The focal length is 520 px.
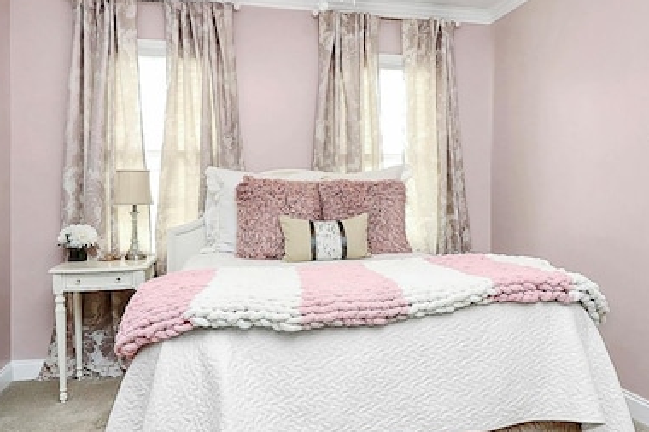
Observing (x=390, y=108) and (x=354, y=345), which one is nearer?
(x=354, y=345)

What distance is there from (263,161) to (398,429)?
246cm

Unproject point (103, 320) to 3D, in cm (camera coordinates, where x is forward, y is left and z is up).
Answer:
(340, 143, -68)

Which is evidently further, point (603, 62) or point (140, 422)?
point (603, 62)

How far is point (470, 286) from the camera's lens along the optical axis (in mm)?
1651

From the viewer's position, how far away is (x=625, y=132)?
2.71 metres

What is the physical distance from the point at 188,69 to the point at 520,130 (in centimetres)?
234

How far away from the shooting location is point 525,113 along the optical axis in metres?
3.59

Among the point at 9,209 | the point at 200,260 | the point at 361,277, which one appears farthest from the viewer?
the point at 9,209

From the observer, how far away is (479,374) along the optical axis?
161cm

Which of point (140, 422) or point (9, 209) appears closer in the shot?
point (140, 422)

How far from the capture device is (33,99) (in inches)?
133

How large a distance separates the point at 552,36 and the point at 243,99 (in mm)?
2089

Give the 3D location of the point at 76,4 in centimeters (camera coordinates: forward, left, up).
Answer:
(336, 160, 137)

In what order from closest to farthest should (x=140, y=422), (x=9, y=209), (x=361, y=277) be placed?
(x=140, y=422) < (x=361, y=277) < (x=9, y=209)

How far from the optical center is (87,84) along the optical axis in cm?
335

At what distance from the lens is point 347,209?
2924 mm

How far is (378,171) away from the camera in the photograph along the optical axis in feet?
10.8

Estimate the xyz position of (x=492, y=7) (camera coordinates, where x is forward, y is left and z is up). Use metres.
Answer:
(3.92, -1.29, 1.59)

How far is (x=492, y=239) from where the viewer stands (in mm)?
4011

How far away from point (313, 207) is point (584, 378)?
1.66 metres

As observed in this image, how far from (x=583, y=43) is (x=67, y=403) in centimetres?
361

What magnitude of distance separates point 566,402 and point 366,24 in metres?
2.93
